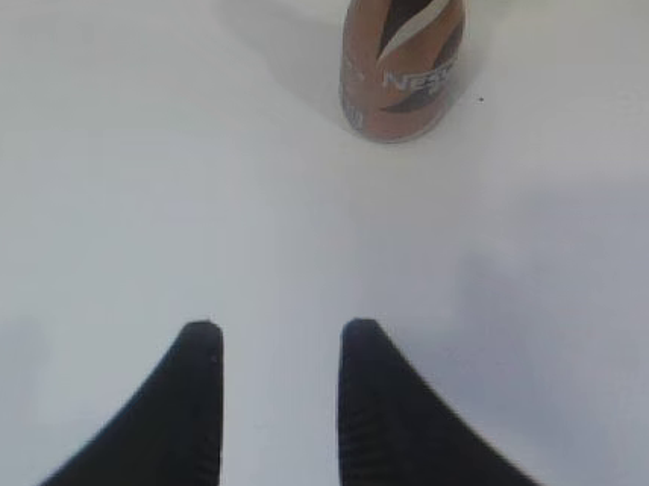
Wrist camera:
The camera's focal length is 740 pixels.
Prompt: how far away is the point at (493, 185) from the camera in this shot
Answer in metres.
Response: 0.409

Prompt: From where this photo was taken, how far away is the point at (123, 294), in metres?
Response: 0.380

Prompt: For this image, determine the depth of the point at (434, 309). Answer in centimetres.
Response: 38.0

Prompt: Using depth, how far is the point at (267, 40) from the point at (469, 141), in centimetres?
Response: 13.6

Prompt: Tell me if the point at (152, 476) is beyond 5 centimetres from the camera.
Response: Yep.

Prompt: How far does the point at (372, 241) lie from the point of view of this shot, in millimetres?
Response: 394

